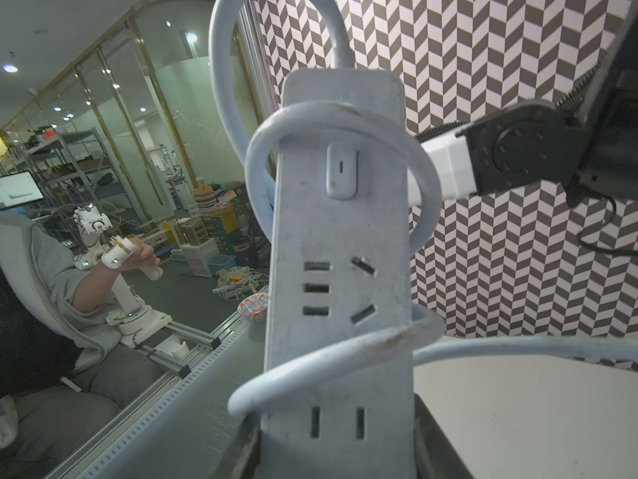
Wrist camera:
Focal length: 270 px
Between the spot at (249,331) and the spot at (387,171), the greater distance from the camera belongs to the spot at (249,331).
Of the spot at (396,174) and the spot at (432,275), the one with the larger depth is the spot at (432,275).
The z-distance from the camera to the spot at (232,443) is 6.3 cm.
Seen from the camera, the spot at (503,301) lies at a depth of 61.4 cm.
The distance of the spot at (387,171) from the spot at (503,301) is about 68.1 cm.
